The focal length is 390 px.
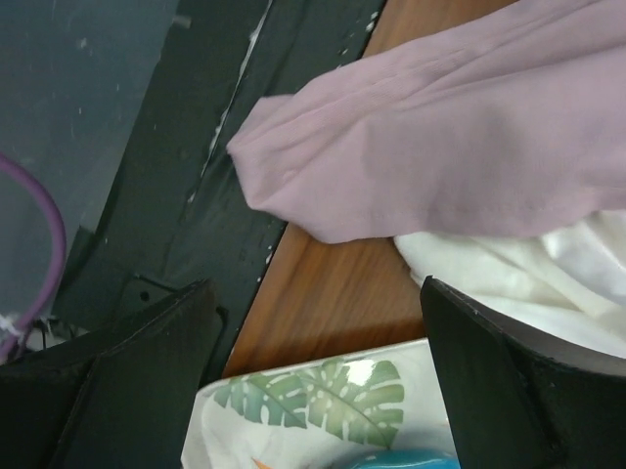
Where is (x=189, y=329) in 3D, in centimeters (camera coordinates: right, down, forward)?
(-4.2, 2.8, 12.2)

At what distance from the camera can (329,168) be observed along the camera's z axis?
222mm

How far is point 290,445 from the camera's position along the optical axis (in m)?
0.270

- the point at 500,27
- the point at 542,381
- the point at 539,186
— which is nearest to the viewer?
the point at 542,381

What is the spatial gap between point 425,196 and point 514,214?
0.047m

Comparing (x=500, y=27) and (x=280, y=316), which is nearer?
(x=500, y=27)

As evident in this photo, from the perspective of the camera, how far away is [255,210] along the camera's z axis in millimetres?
247

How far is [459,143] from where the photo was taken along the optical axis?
190 millimetres

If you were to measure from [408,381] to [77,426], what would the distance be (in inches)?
8.96

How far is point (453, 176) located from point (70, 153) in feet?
0.761

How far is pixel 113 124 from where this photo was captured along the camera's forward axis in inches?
9.39

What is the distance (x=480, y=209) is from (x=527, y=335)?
106 millimetres

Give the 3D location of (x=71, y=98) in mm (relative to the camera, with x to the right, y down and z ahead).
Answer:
(-155, -89, 236)

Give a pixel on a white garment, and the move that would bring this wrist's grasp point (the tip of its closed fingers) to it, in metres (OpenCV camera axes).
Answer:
(548, 265), offset (0.117, -0.005, 0.044)

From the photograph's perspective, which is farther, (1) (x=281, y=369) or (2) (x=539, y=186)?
(1) (x=281, y=369)

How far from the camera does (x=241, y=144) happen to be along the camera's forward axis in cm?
21.6

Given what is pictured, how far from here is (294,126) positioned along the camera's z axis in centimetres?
22.3

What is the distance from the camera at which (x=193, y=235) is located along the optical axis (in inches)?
9.84
